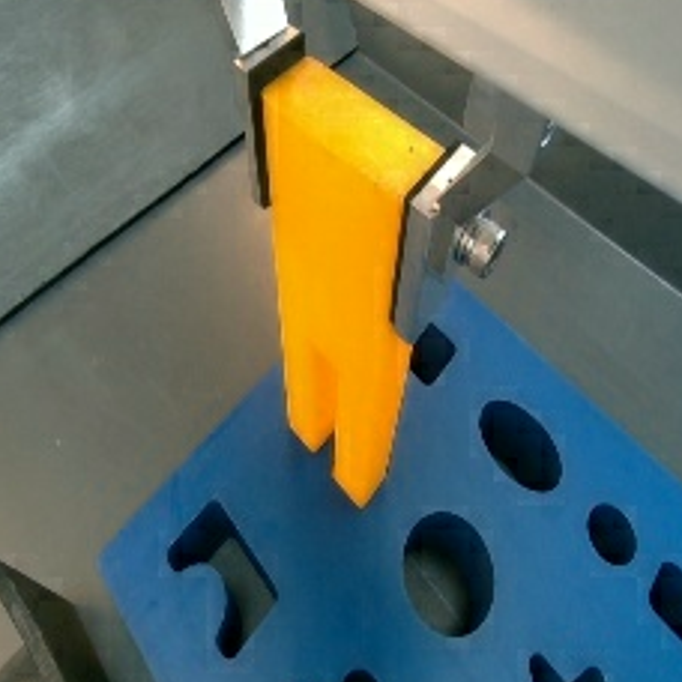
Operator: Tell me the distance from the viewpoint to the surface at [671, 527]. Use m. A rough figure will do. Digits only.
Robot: 0.23
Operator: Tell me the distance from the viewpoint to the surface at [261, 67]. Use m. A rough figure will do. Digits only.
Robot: 0.12
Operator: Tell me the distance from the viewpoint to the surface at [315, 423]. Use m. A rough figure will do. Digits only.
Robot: 0.22
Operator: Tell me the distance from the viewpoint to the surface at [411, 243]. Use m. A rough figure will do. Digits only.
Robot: 0.11
